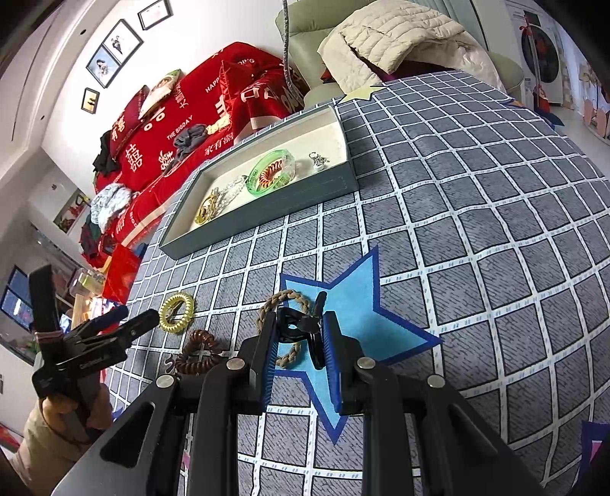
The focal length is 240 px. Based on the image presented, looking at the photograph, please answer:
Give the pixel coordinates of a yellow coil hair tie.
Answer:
[176, 312]

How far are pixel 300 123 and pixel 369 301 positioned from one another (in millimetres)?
329

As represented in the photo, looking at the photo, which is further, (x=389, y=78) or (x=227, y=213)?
(x=389, y=78)

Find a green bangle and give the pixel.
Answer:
(273,172)

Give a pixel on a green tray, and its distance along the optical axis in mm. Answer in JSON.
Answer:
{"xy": [267, 208], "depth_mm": 245}

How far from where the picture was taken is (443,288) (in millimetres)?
132

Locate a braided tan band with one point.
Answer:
(279, 298)

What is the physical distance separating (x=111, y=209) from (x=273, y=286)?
7.700ft

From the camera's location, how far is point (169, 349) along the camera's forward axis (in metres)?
0.226

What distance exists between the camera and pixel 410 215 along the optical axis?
17.6cm

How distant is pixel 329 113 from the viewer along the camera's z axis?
33.0 cm

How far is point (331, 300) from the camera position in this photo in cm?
16.9

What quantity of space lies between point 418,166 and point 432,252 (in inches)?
4.11

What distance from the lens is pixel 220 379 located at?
0.215 feet

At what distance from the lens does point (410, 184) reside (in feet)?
0.628

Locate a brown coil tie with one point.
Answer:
(200, 351)

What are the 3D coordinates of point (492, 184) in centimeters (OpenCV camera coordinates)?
(17.2, -6.8, 14.7)

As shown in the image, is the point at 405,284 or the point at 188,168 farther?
the point at 188,168

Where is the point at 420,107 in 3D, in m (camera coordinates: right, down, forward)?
(0.185, -0.233, 0.264)

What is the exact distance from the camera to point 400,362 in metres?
0.122

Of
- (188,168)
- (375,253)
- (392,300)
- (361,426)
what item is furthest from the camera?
(188,168)

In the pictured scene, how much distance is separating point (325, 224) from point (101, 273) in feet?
3.212
